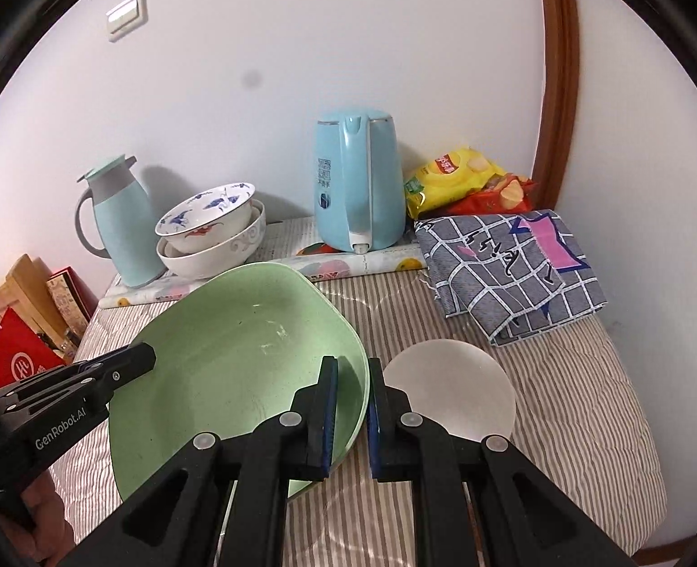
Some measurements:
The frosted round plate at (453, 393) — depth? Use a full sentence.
Relative to the camera, the frosted round plate at (453, 393) sits at a depth of 223 mm.
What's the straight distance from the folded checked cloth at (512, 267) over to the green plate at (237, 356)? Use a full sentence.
The folded checked cloth at (512, 267) and the green plate at (237, 356) are 345 mm apart.
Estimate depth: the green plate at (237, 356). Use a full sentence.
From the viewpoint of this photo, the green plate at (237, 356) is 158 mm away.
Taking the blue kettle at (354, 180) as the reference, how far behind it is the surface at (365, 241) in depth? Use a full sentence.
The extra depth of the surface at (365, 241) over the blue kettle at (354, 180) is 101 mm.
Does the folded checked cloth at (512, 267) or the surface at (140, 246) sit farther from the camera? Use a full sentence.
For the folded checked cloth at (512, 267) versus the surface at (140, 246), the deeper object is the surface at (140, 246).
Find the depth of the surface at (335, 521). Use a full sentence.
From the viewpoint of this photo, the surface at (335, 521) is 178 mm away.
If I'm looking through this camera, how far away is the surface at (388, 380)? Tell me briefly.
The surface at (388, 380) is at a depth of 224 mm.
